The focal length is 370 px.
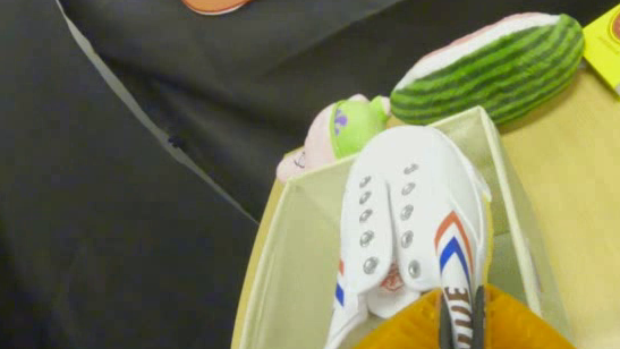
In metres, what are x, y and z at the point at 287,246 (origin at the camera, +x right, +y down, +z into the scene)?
(-0.023, 0.071, 0.319)

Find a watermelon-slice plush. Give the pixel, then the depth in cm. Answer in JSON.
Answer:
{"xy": [495, 67], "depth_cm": 37.5}

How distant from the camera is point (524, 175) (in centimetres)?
36.5

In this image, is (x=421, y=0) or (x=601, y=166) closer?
(x=601, y=166)

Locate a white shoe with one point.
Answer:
(410,218)

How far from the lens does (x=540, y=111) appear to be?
428 millimetres

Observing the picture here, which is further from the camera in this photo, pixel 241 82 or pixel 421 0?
pixel 241 82

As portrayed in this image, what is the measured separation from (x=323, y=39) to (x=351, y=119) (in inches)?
11.50

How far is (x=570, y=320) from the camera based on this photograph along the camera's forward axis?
8.53 inches

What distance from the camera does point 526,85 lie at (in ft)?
1.236

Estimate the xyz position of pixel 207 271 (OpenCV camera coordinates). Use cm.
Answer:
(-29.0, 28.4, 90.6)

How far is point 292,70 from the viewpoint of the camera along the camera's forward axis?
726 millimetres

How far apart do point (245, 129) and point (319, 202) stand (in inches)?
21.75

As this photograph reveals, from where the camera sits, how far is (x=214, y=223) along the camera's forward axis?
0.958 m

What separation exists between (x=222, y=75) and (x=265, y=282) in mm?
608

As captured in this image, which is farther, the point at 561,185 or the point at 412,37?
the point at 412,37

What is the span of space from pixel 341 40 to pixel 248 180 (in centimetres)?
48.3

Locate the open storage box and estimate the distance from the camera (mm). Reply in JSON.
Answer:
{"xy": [285, 263], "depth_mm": 309}

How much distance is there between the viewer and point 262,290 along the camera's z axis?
0.280m

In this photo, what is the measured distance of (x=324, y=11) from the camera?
0.630 meters
